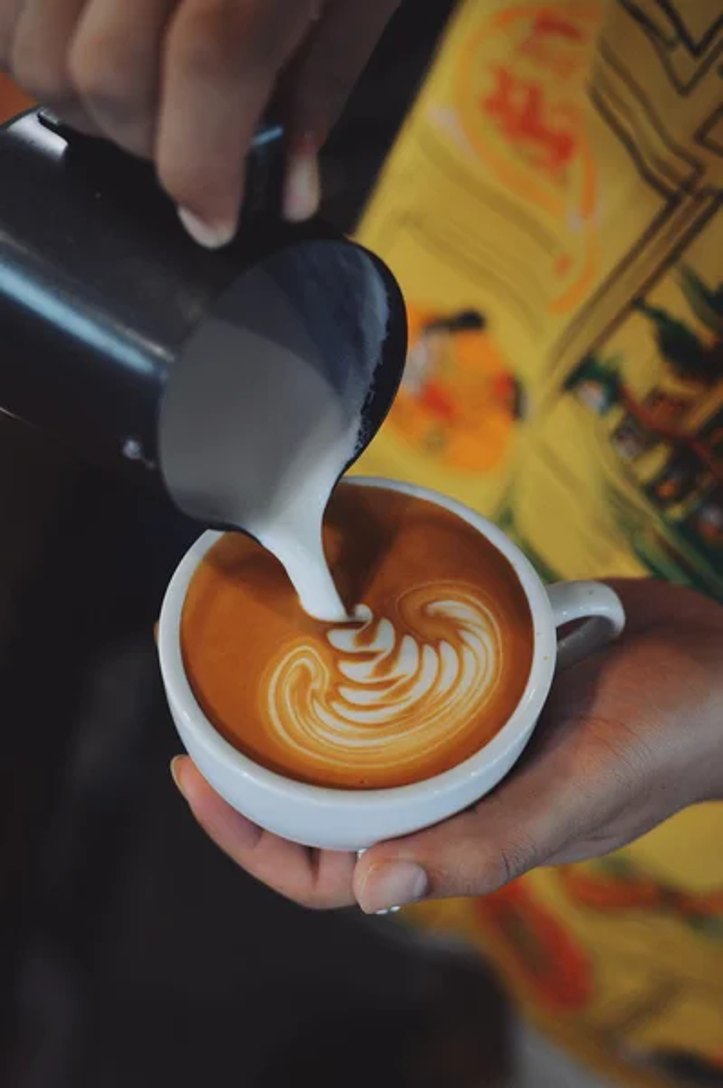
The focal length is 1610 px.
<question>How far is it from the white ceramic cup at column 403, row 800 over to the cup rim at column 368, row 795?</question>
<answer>0.9 cm.</answer>
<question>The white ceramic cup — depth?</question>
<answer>41.0 cm.</answer>
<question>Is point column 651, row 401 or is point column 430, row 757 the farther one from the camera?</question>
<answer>Point column 651, row 401.</answer>
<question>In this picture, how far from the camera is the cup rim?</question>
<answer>41.3 cm.</answer>
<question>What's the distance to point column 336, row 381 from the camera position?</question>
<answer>45.5 cm.</answer>
